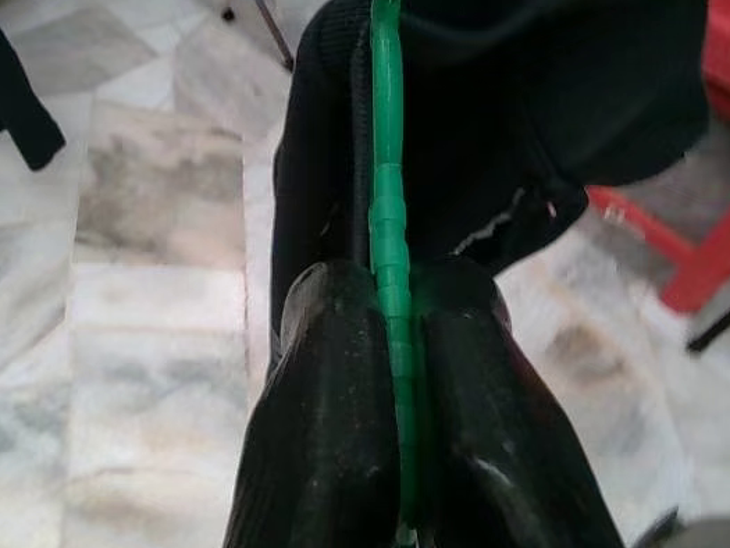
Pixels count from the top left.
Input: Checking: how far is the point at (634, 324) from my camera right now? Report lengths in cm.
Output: approximately 93.4 centimetres
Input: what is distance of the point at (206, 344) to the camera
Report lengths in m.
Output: approximately 0.887 metres
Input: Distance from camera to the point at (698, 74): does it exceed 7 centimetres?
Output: yes
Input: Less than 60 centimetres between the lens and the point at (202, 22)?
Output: no
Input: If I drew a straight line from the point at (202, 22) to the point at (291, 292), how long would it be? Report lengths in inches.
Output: approximately 50.0 inches
